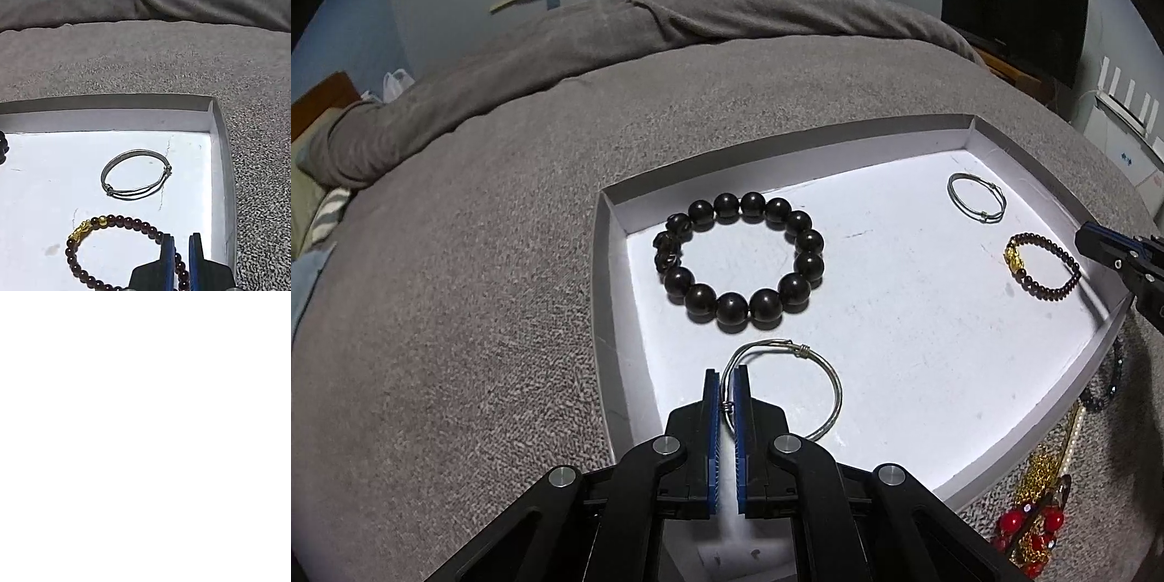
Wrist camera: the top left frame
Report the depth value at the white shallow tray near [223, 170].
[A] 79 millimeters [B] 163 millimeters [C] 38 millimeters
B
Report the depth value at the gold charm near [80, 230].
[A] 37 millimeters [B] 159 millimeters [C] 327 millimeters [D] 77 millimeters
B
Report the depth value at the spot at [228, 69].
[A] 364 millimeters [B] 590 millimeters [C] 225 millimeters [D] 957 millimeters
A
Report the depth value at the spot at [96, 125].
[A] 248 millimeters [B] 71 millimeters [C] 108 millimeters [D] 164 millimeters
A
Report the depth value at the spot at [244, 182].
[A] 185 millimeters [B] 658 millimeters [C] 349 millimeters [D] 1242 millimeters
A
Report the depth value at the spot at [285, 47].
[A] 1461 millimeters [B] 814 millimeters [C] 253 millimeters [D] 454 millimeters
D
